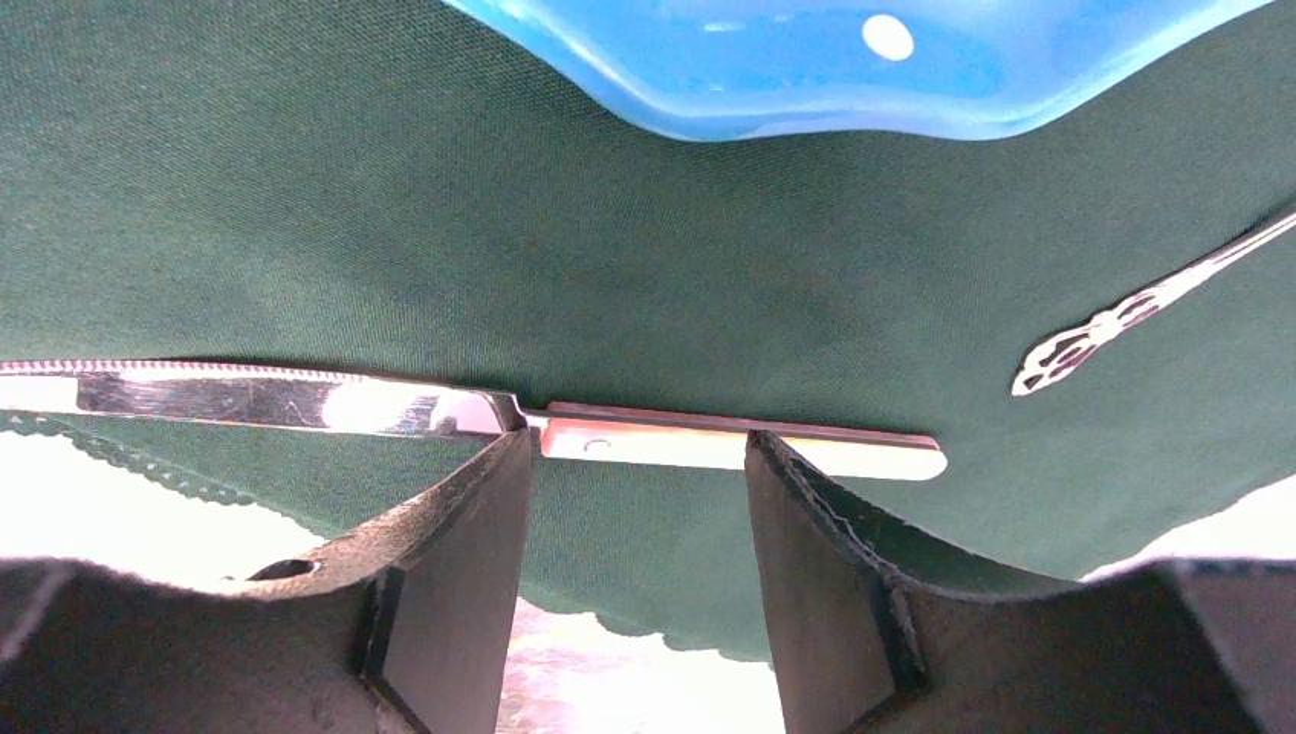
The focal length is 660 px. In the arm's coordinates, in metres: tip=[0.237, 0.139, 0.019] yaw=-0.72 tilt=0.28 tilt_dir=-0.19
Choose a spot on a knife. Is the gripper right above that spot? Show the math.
Knife: at (263, 396)
Spot straight below the gripper: (633, 428)
Gap right in the image ~ -0.071 m
Gap up in the image ~ 0.024 m
Image right, in the arm's axes = (cos(yaw), sin(yaw)) = (cos(-0.72), sin(-0.72)) = (0.752, -0.659)
Image up, in the arm's axes = (-sin(yaw), cos(yaw)) = (0.659, 0.752)
Move = gap right * image right + gap up * image up = -0.071 * (0.752, -0.659) + 0.024 * (0.659, 0.752) = (-0.038, 0.065) m
Target = tip + move = (0.237, 0.139) + (-0.038, 0.065) = (0.199, 0.204) m
Distance to move = sqrt((-0.038)**2 + 0.065**2) = 0.075 m
Lined up (within 0.02 m)? 0.075 >= 0.02, so no
